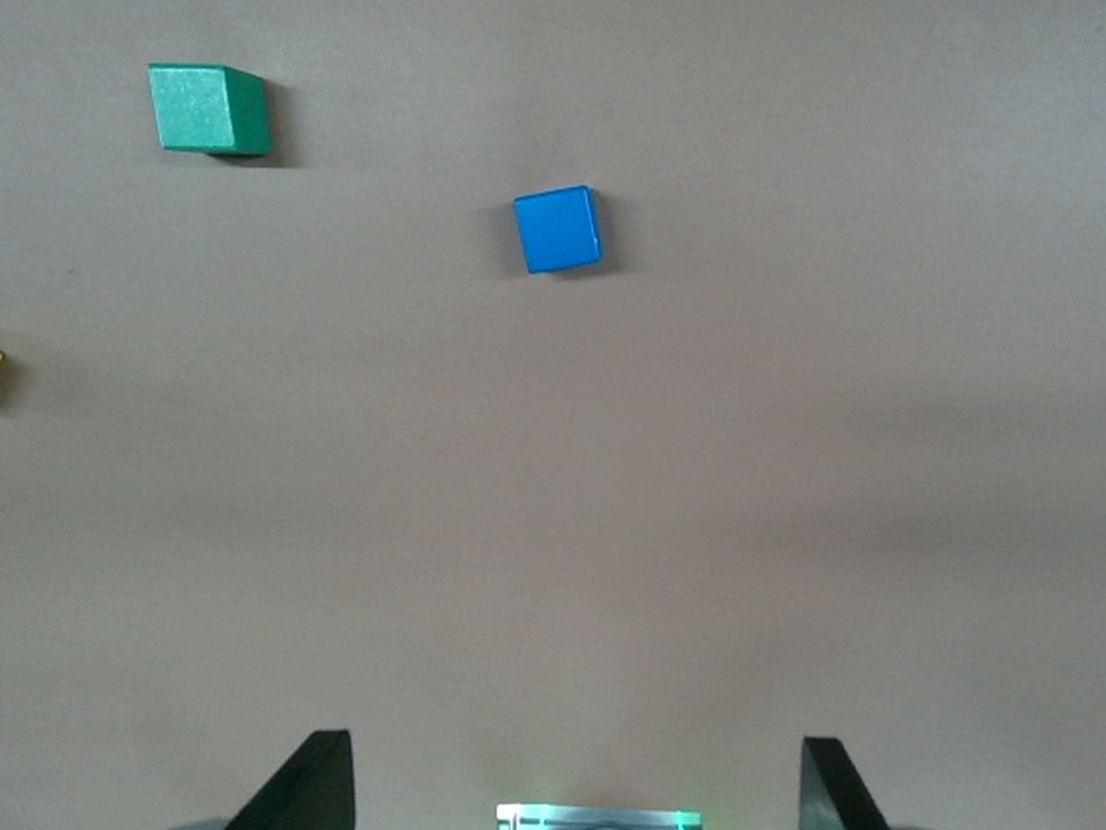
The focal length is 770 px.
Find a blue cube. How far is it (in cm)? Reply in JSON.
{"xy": [558, 231], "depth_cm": 50.8}
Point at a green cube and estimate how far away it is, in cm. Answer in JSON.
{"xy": [204, 109], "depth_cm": 47.7}
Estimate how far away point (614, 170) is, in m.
0.536
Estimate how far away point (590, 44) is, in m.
0.509
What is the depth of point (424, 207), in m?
0.544
